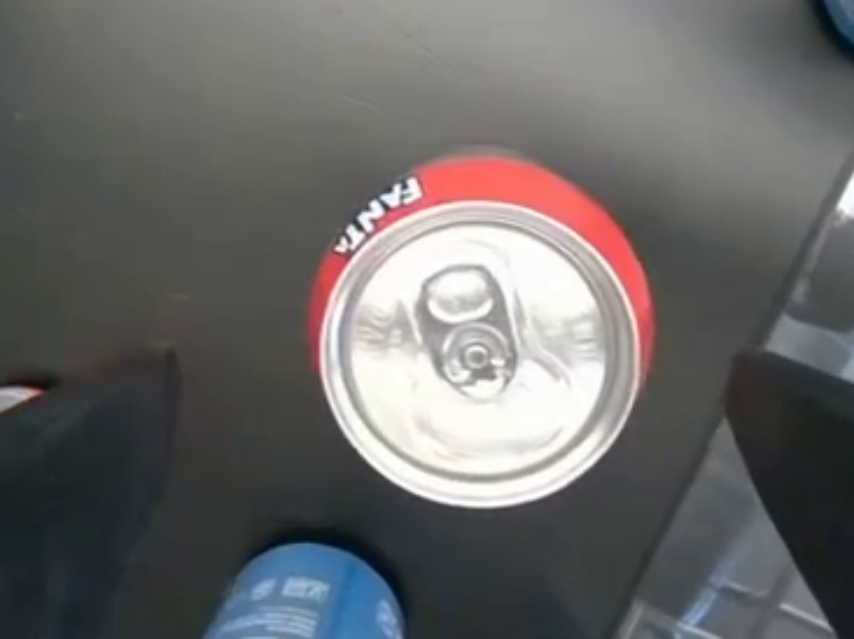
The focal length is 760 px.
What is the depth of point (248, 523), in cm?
27.6
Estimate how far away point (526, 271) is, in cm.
12.7
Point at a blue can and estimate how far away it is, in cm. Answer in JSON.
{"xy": [299, 605], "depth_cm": 23.2}
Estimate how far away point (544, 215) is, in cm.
12.5
